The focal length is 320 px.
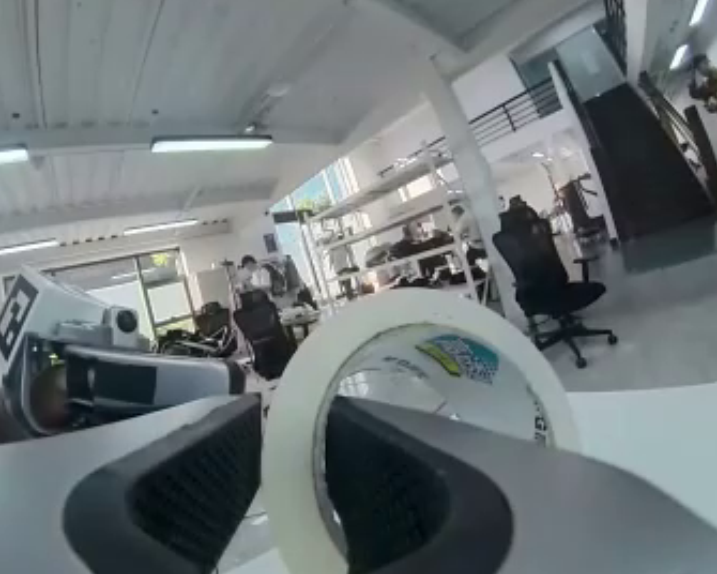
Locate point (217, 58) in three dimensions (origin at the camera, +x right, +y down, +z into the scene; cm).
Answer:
(-101.6, -170.5, 189.0)

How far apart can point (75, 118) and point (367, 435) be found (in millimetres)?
3115

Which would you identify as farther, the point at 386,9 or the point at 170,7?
the point at 386,9

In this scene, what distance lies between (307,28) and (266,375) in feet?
9.321

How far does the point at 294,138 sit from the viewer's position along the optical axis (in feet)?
11.314

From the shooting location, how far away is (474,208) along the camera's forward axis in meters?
3.160

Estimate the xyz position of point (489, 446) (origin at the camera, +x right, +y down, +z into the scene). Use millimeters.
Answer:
(33, 40, 78)

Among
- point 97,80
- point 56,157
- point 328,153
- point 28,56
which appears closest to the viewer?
point 28,56

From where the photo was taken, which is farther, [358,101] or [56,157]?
[358,101]

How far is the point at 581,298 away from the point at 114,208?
520.9cm

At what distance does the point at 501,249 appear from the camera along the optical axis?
2.590 m

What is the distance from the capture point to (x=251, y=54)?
199.0cm

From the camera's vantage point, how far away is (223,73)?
6.850 ft

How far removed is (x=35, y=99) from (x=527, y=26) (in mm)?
4161

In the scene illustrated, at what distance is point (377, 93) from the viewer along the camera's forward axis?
129.65 inches

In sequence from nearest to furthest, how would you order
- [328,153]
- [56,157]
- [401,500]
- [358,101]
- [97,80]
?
[401,500] → [97,80] → [56,157] → [358,101] → [328,153]

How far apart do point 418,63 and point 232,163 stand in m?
2.624

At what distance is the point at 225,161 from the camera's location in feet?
12.115

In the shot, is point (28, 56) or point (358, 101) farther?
point (358, 101)

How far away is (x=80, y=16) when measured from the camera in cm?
99.3

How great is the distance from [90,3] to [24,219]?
3403 millimetres

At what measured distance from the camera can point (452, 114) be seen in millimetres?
3053

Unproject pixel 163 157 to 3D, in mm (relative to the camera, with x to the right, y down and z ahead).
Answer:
(-2147, -1416, 2974)
